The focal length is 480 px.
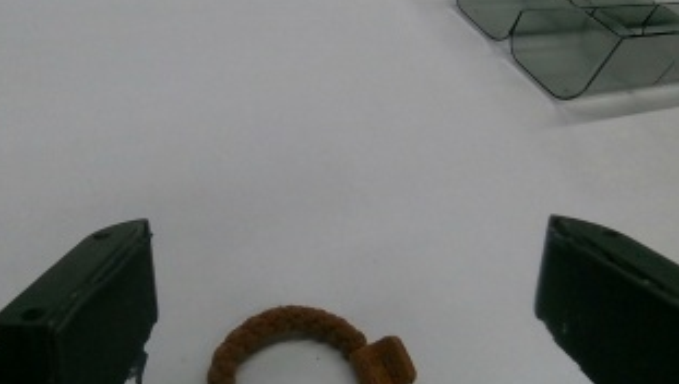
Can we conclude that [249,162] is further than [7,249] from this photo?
Yes

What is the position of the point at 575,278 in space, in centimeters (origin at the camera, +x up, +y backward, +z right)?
(-1.6, -8.8, 4.2)

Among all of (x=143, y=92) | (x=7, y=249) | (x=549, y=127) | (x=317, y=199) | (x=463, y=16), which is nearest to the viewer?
(x=7, y=249)

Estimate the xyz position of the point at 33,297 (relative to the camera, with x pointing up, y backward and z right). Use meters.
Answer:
(-0.015, -0.063, -0.043)

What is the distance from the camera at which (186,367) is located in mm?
132

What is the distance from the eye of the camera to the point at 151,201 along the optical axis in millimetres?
169

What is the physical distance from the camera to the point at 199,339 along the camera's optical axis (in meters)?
0.14

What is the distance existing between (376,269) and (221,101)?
10.7 centimetres

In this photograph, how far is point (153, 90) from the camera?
0.696ft

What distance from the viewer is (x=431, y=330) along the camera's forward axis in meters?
0.16

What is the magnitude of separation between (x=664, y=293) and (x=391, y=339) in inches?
2.94

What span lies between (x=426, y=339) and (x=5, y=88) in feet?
0.65

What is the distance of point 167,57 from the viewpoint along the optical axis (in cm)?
23.1

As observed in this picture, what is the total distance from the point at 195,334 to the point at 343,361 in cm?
4.6

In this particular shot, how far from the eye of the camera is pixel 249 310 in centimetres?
14.8

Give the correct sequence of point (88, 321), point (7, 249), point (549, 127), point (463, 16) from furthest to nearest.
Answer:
point (463, 16) > point (549, 127) > point (7, 249) > point (88, 321)

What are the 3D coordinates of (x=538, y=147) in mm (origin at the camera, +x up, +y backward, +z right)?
(22, -244, 97)

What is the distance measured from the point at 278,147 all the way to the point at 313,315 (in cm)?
8.3

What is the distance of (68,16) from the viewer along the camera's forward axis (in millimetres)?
239

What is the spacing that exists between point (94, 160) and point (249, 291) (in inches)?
3.26

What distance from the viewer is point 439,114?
0.25 metres

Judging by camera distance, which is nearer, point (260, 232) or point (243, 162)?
point (260, 232)

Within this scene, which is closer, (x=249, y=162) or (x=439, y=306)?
(x=439, y=306)
